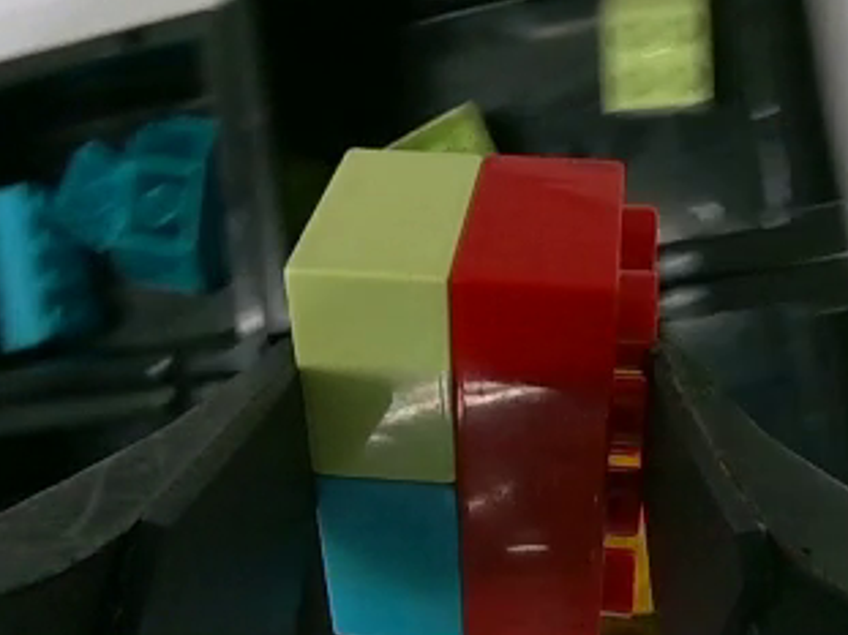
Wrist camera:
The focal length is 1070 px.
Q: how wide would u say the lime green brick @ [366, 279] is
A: 0.018 m
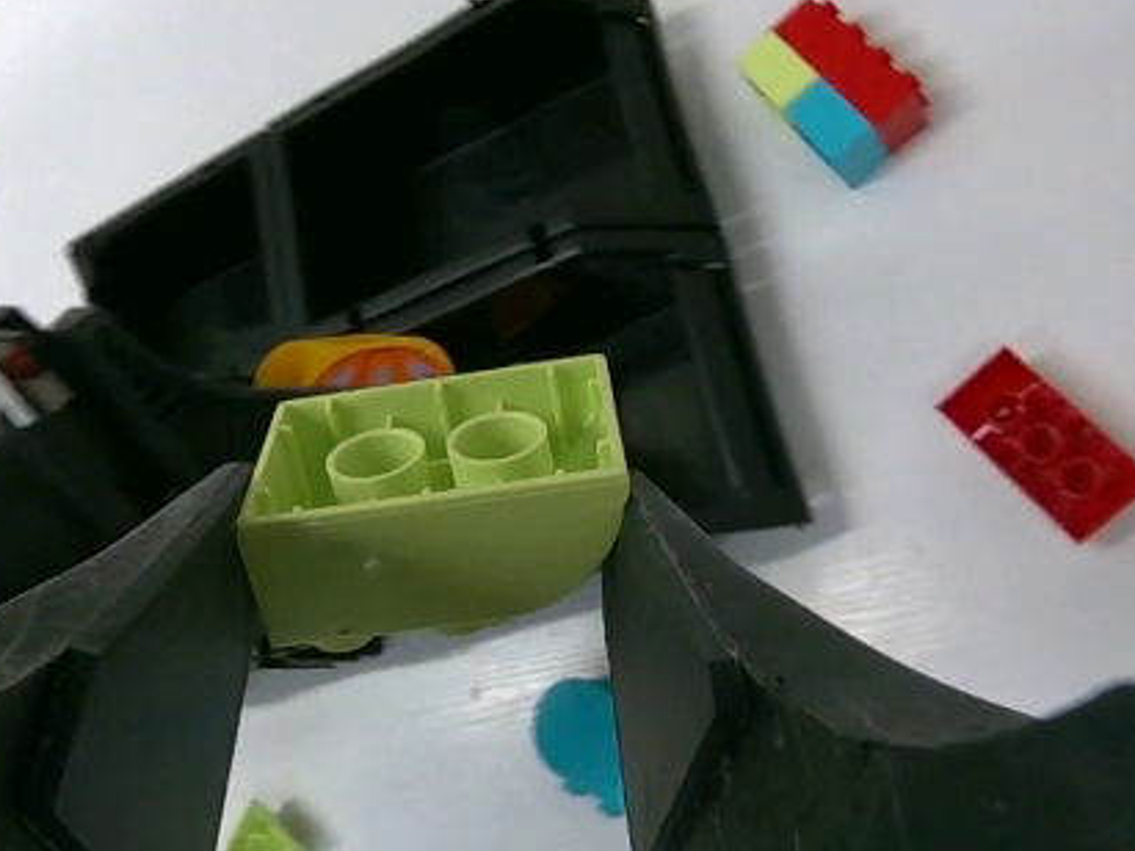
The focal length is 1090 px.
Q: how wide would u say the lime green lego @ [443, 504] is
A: 0.034 m
